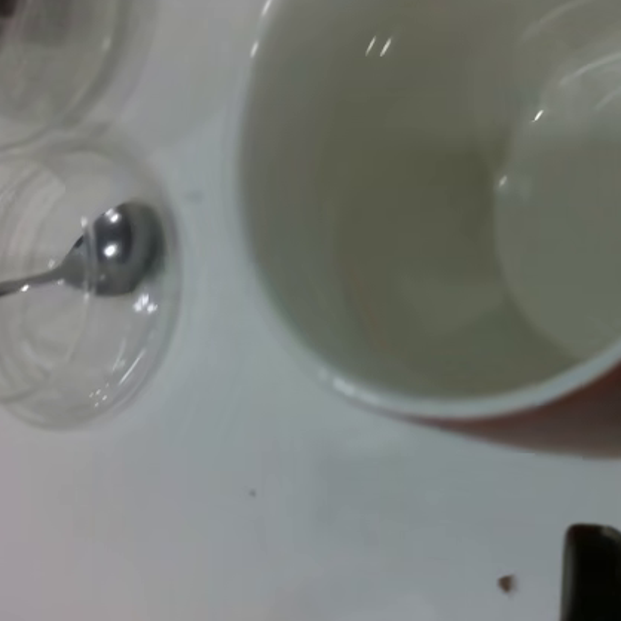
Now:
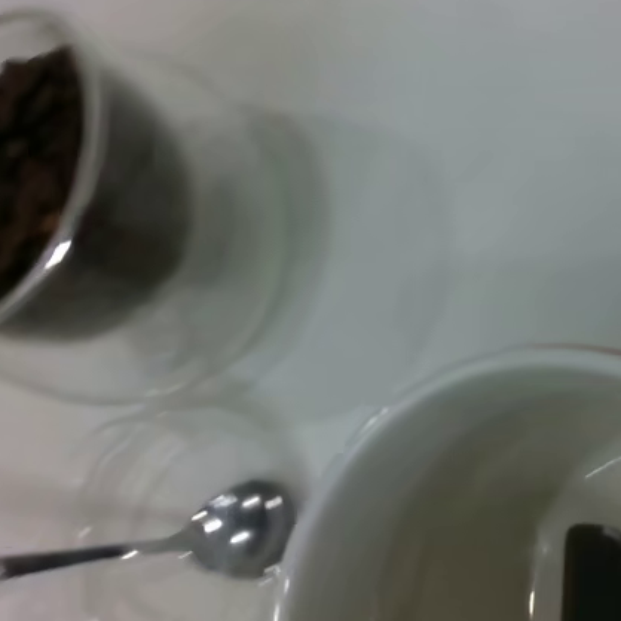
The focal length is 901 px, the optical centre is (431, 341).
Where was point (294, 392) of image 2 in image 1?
[145, 124]
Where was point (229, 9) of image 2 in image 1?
out of view
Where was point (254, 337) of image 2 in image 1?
[106, 82]
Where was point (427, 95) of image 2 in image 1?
out of view
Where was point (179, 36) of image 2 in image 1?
out of view
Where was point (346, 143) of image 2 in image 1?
out of view
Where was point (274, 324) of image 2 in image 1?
[121, 66]
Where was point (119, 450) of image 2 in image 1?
[2, 212]
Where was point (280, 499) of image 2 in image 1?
[142, 221]
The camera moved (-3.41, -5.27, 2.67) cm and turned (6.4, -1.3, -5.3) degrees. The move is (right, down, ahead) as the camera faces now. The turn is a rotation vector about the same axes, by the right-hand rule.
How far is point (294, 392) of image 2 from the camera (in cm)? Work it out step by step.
Match in image 1: (145, 124)
Lens distortion: small
With the camera's turn undone = (145, 124) rotated by (-6.4, 1.3, 5.3) degrees = (189, 205)
Disparity in y = 205 - 392 = -187 px
Pixels from centre = 205 - 341 = -136 px
Depth = (focal length × move down - pixels from centre × move ahead) / disparity = (901 × (-5.27) - (-136) × 2.67) / (-187) = (-4748.27 - (-363.12)) / (-187) = -4385.15 / (-187) = 23.4 cm
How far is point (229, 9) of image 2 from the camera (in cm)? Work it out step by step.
Match in image 1: out of view, so can't triangulate
Depth by eye ≈ 27.2 cm
